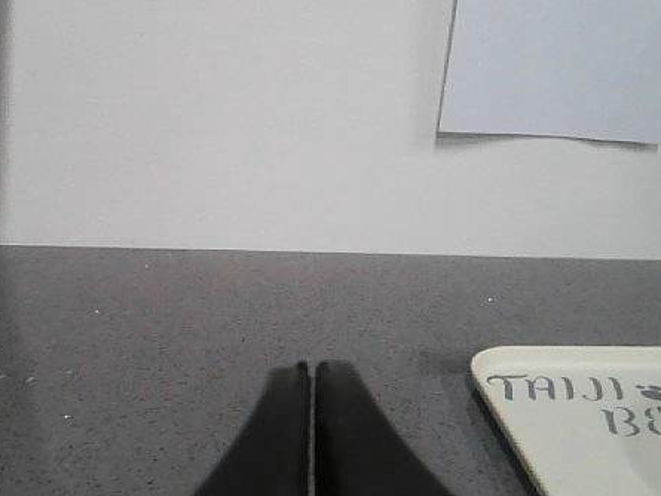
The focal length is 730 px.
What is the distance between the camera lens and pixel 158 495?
1.054 ft

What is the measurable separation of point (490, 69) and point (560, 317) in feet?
0.757

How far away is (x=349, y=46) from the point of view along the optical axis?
64.0cm

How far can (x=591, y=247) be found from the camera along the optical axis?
28.06 inches

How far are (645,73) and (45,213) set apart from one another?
55.3cm

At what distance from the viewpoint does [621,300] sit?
600 millimetres

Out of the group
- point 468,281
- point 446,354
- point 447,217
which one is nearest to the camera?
point 446,354

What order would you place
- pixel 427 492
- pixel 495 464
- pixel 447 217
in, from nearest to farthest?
pixel 427 492, pixel 495 464, pixel 447 217

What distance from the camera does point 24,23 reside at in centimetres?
60.8

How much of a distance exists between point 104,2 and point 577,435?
49.2 centimetres

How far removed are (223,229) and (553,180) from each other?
0.310 m

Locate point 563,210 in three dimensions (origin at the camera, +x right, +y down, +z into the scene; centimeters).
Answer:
(21.9, -3.6, 70.0)

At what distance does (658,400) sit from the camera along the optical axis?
432 mm

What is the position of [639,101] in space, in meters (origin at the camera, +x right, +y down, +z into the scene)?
(0.278, -0.132, 0.672)

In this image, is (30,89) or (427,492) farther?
(30,89)

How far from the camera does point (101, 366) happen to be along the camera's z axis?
1.429ft

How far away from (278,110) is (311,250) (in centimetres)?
13.5

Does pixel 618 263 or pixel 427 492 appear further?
pixel 618 263

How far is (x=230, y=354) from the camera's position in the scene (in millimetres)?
460

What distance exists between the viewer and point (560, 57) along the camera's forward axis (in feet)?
2.142

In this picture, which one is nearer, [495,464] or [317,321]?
[495,464]

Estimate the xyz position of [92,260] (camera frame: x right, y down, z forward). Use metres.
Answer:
(-0.199, 0.011, 0.611)

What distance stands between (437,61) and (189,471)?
440mm
